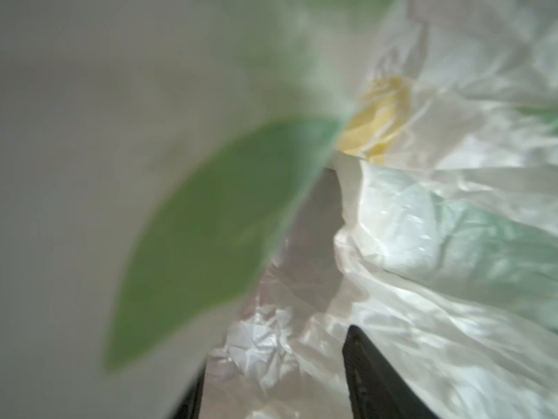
Pick the farther one: pixel 465,361 or pixel 378,372.
Answer:
pixel 465,361
depth from camera for pixel 422,234
No need to be exact. Write numbers in words.
Answer:
ten centimetres
What's the additional depth of pixel 458,382 compared with pixel 513,168? No need to be exact. Write numbers in words.
Answer:
three centimetres
From where this photo was taken, how far away is pixel 350,373? No need to be exact. Write numbers in words.
Answer:
nine centimetres
depth from camera for pixel 472,289
No need to be exact. Write numbers in words.
Answer:
ten centimetres
